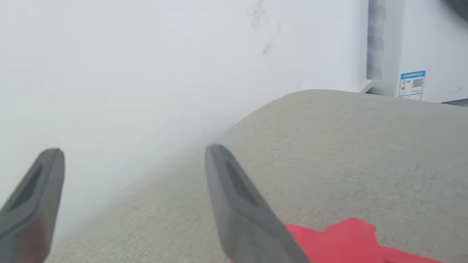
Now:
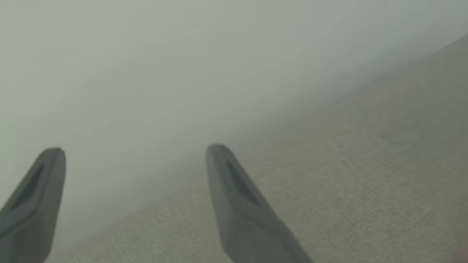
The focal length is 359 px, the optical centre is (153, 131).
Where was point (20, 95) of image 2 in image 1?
out of view
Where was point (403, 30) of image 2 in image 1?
[209, 118]
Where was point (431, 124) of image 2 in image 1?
[203, 190]
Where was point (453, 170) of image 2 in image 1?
[211, 226]
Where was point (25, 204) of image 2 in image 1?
on the gripper
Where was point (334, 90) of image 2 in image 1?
[161, 174]
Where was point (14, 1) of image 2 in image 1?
out of view
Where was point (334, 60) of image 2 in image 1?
[153, 147]
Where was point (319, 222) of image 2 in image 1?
out of view
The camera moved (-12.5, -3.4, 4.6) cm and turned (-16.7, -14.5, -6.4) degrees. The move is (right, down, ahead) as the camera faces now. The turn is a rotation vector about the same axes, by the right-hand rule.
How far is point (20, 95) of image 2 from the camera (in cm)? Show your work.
In image 1: out of view, so can't triangulate
Depth by eye ≈ 43.1 cm
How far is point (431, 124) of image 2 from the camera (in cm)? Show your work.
In image 1: (203, 190)
Lens distortion: too large to triangulate
Depth by eye ≈ 37.6 cm
